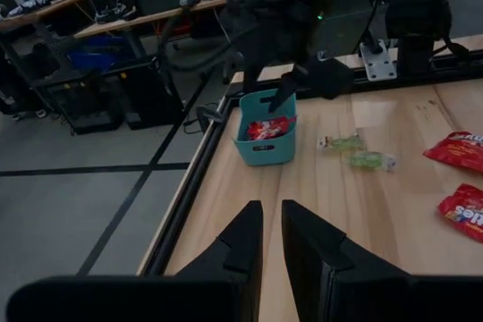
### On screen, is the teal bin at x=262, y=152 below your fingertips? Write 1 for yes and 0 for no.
0.

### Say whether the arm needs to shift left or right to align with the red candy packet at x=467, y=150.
Right, that's it.

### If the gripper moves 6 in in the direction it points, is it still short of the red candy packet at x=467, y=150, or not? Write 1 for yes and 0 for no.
1

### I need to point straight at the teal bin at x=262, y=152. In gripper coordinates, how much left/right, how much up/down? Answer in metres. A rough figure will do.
The gripper should go 0.02 m right and 0.08 m down.

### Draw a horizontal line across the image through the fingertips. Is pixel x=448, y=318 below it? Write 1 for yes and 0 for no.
1.

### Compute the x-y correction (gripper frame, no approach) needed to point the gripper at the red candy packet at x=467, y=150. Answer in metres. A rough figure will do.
Move 0.28 m right and 0.05 m down.

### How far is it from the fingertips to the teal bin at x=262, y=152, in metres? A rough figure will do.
That's about 0.34 m.

